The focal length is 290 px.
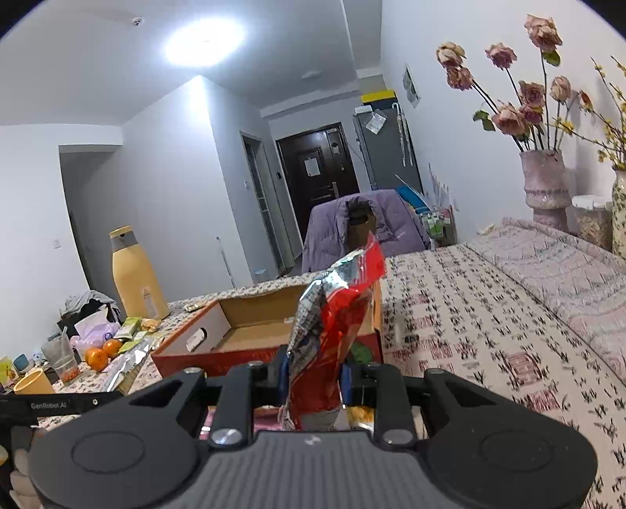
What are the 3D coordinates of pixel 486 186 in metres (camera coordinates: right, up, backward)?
(0.842, 0.473, -1.184)

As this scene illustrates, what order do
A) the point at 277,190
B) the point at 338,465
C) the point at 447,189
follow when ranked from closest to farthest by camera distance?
the point at 338,465
the point at 447,189
the point at 277,190

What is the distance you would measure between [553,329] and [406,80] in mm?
2383

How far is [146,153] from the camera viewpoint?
2.802 meters

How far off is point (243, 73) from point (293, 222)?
8.607ft

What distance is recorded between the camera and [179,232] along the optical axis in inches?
119.56

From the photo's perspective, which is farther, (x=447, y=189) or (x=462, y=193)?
(x=447, y=189)

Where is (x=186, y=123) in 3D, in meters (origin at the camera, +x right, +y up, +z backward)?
(-1.410, 1.761, -2.635)

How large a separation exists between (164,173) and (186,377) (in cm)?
347.3

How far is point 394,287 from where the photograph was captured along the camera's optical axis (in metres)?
0.587

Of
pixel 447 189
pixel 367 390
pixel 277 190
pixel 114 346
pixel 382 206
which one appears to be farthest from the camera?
pixel 277 190

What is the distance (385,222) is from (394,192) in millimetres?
161

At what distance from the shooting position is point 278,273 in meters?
3.914

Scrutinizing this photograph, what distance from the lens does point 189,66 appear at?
2.201m

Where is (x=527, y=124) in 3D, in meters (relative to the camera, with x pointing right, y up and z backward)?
(0.443, 0.330, -0.414)

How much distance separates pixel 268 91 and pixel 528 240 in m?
4.225

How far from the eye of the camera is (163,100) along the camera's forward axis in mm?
2579

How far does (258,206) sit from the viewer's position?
3626 mm

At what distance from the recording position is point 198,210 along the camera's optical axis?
2924mm

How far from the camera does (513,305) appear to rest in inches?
14.58

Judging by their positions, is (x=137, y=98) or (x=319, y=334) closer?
(x=319, y=334)

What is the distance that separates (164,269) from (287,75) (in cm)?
299.5

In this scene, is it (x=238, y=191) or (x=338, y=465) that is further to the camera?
(x=238, y=191)
